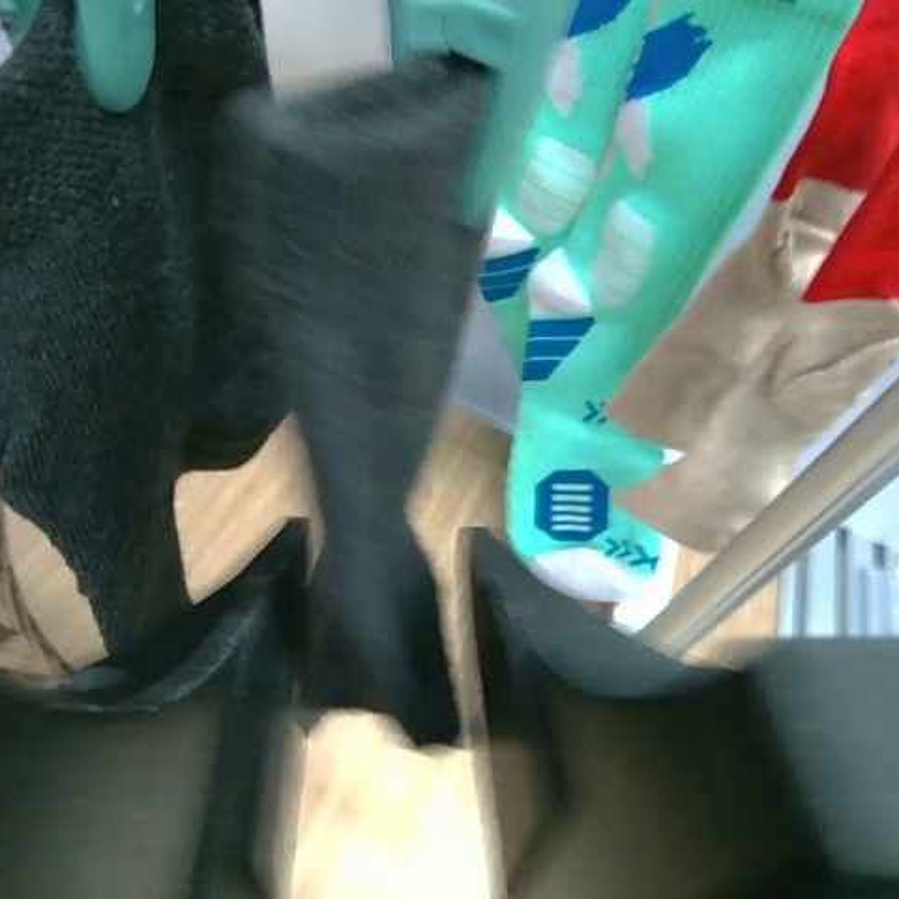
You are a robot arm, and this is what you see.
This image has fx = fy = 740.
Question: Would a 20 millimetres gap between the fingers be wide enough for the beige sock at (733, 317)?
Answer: no

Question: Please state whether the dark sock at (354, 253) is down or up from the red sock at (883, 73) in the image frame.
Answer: down

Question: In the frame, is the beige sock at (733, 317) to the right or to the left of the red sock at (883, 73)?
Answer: left

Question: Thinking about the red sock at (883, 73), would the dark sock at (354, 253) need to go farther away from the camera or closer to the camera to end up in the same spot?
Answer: farther

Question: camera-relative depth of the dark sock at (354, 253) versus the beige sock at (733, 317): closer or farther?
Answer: closer

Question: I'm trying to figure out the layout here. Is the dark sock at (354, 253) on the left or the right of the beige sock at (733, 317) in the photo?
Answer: left

